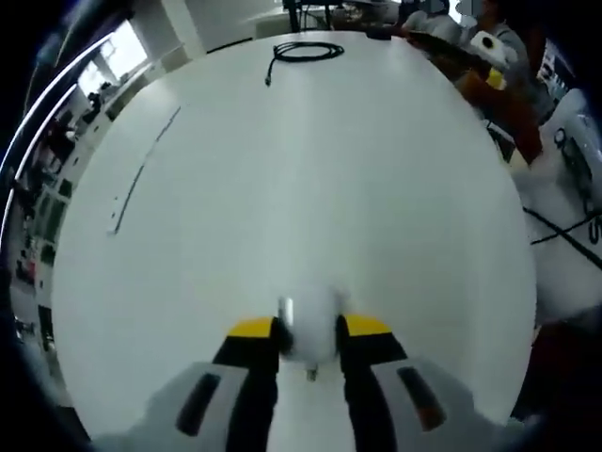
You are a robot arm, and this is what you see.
- closer one? point (x=151, y=192) / point (x=475, y=250)
- point (x=475, y=250)
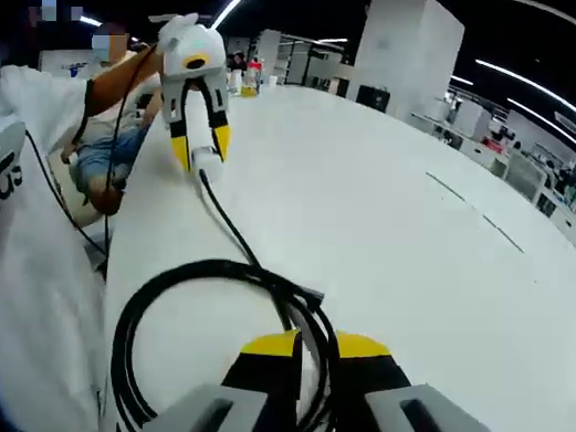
- closer one? point (x=394, y=318) / point (x=370, y=63)
- point (x=394, y=318)
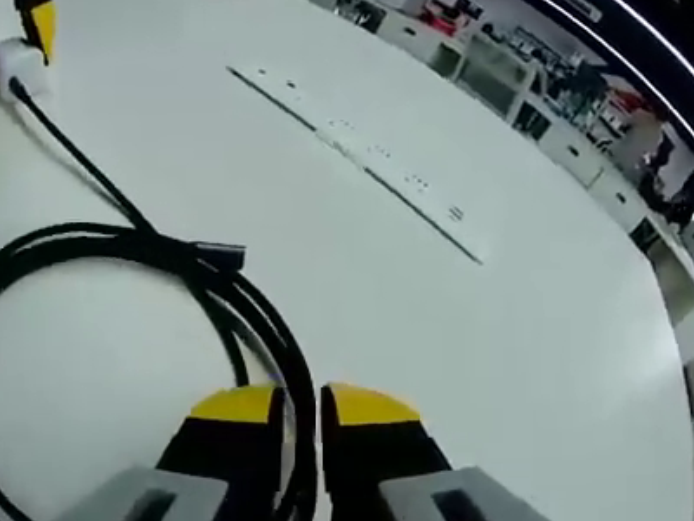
- closer one? point (x=176, y=509) / point (x=160, y=381)
- point (x=176, y=509)
